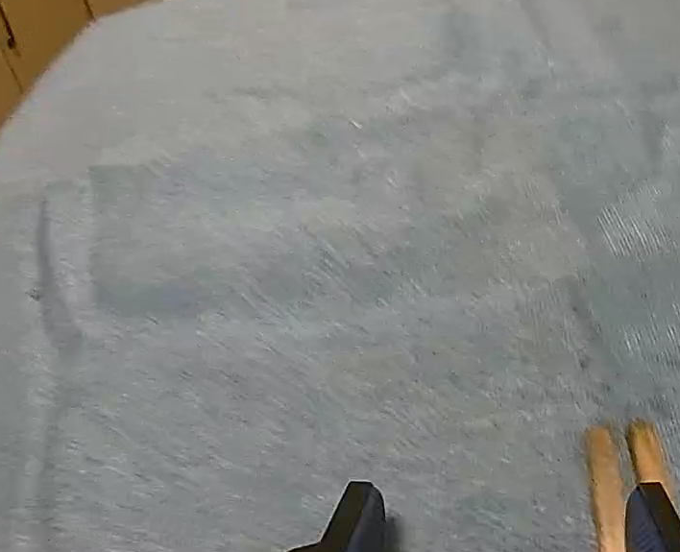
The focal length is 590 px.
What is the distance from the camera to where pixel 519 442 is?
5.29 inches

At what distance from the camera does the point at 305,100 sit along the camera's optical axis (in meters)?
0.256

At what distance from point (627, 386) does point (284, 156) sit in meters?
0.153

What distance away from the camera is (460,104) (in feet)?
0.761

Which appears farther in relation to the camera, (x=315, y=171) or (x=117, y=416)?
(x=315, y=171)

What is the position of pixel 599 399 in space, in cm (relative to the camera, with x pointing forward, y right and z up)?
(13.6, 6.5, -3.1)

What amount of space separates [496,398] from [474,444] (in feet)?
0.045

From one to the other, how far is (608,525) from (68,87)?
377 mm

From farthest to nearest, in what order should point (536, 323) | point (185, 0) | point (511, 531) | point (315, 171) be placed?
point (185, 0), point (315, 171), point (536, 323), point (511, 531)

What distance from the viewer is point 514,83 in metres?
0.237

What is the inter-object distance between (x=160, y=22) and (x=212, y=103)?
155mm

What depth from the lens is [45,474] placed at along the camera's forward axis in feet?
0.524

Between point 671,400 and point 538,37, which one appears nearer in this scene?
point 671,400

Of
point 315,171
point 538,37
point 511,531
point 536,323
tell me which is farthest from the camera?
point 538,37

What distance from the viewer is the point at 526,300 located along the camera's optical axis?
0.162 metres

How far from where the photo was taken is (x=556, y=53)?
0.822 feet

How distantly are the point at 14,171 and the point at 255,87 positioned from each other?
0.466 ft

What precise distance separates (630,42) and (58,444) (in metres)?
0.295

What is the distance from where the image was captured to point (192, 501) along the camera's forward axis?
144 mm

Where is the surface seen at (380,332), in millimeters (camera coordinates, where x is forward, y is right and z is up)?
(165, 11, -16)

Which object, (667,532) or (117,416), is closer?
(667,532)

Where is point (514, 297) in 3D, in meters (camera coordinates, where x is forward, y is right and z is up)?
(0.163, 0.049, -0.006)

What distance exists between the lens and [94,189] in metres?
0.250
